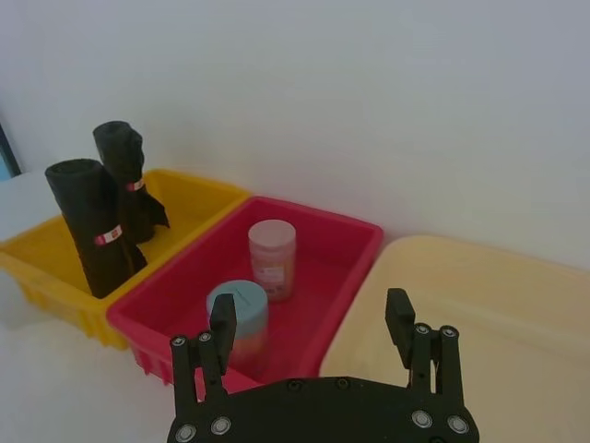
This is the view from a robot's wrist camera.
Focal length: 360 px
camera to the spot at x=303, y=46 distance pls
Use centimetres. Roughly is fine. Spell it out.

Thirty-seven centimetres

Would you say the spot at x=463, y=271 sits under 30 centimetres away from the camera? Write 1 for yes and 0 for no.

0

Estimate depth: the spot at x=273, y=125. Use centimetres. Roughly is fine. Spell it out.

Forty-four centimetres

Please tell me the depth of the spot at x=166, y=234 as seen from the camera. Use centimetres. Roughly is fine. Spell it out.

Fifty-two centimetres

